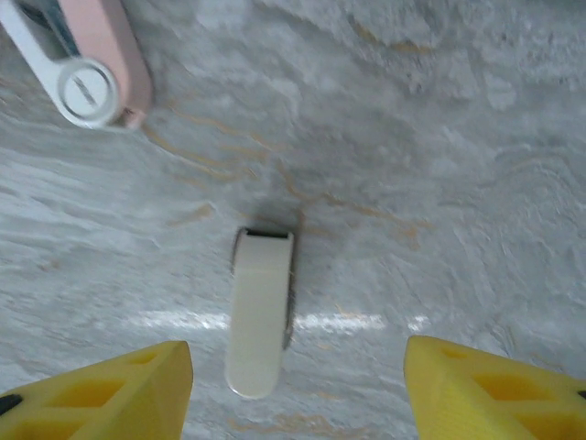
(1) The surface at x=390, y=406 from the cream-white bar at x=261, y=311, distance? Give it in centimeters. Round it.
Solution: 9
(2) Camera distance of the cream-white bar at x=261, y=311? Give it in centimeters. Round it.
Solution: 14
(3) How far off is the surface at x=456, y=352 from the small pink-and-white stapler at x=88, y=64? Give it in centimeters. Round it.
Solution: 16
(4) What's the depth to the small pink-and-white stapler at x=88, y=64? Give it in centimeters. Round it.
Solution: 14
(5) Is the distance from the camera to the surface at x=456, y=352 smaller than the distance from the camera to the surface at x=390, y=406?
Solution: Yes.
(6) What's the distance from my viewpoint to the surface at x=17, y=373? Give it in centimeters. Round it.
Solution: 20
(7) Which one's further back, the surface at x=108, y=269 or the surface at x=69, y=36?
Solution: surface at x=108, y=269
(8) How far does the surface at x=409, y=214 lie from the point of view of this shot? Give it in centimeters. Round it.
Solution: 16
